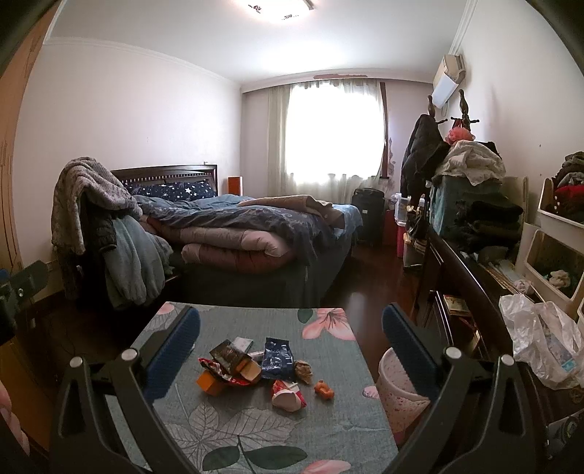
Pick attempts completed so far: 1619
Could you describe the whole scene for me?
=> This is a lived-in bedroom with a bed at the back, a bright curtained window and clothes piled on furniture to either side. In front is a surface with a floral covering and a small cluster of packets and other items on it. Dark gripper fingers show at the left and right.
What's the camera-distance offset of the blue foil packet at (x=278, y=359) beyond the floral grey-green cloth at (x=329, y=430), in centimeters? A rough figure will do. Digits only.
=> 13
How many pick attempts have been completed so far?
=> 1619 pick attempts
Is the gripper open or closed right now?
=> The gripper is open, with its fingers spread apart.
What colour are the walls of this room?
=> The walls are white.
